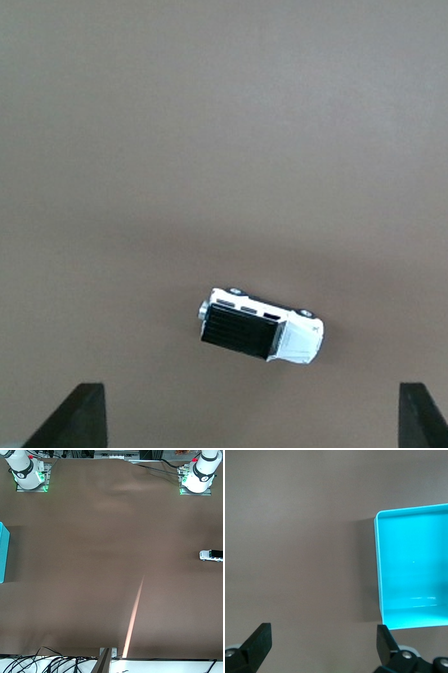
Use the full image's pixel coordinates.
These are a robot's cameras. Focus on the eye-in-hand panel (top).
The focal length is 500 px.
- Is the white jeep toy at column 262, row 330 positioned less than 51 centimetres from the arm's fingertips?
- yes
